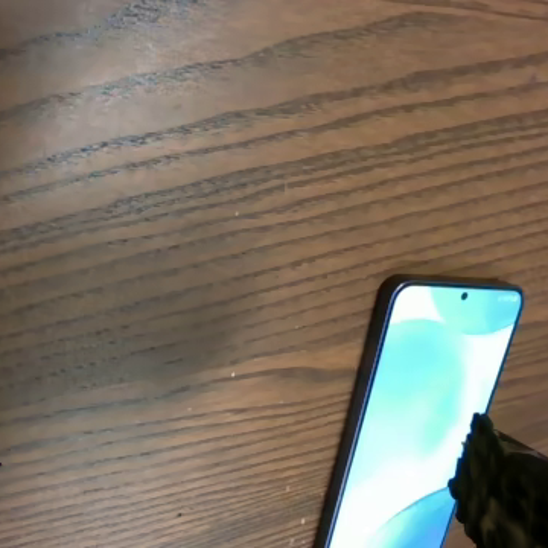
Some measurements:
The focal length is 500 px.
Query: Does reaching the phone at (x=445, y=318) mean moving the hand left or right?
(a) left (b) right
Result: b
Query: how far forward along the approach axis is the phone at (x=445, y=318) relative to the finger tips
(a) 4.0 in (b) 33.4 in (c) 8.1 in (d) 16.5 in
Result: a
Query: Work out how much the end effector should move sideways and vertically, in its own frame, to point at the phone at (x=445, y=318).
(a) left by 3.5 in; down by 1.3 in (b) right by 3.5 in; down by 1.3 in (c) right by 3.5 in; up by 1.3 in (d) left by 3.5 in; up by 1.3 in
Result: b
